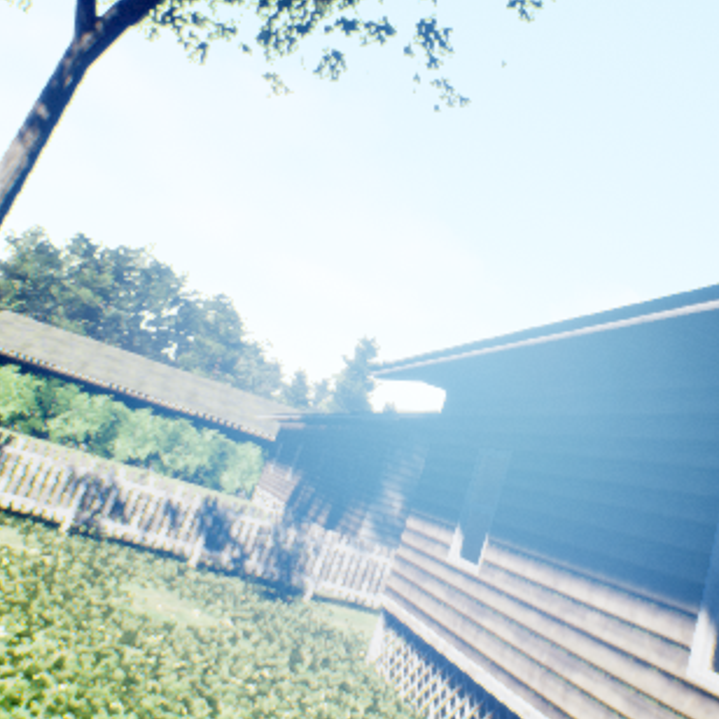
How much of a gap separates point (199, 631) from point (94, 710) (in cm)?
369

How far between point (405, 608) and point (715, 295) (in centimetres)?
786

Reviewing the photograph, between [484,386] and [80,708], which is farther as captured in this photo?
[484,386]

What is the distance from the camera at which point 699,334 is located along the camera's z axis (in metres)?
5.67

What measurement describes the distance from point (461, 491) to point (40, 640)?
536cm

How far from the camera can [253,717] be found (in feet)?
25.5

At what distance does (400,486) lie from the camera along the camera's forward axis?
21.0 metres

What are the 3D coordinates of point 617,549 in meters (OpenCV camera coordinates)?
(2.44, 1.77, 6.82)

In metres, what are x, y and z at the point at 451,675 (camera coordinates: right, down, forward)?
(1.19, 3.85, 9.28)

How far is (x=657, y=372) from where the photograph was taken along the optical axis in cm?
713

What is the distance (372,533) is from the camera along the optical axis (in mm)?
20692

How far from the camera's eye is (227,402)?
4649 centimetres

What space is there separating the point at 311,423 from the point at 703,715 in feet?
90.4

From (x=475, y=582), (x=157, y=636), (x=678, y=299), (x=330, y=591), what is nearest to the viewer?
(x=678, y=299)

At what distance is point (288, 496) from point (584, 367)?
81.6 feet

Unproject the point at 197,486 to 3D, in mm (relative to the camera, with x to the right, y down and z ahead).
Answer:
(-7584, 6126, 38306)

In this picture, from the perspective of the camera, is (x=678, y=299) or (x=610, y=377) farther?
(x=610, y=377)

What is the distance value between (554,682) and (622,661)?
40.7 inches

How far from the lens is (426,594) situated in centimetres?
1065

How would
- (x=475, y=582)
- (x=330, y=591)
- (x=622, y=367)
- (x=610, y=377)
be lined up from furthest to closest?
(x=330, y=591), (x=475, y=582), (x=610, y=377), (x=622, y=367)

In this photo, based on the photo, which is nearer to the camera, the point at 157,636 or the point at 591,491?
the point at 591,491

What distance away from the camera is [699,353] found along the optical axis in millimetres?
6130

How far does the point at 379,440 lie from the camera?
22057 millimetres
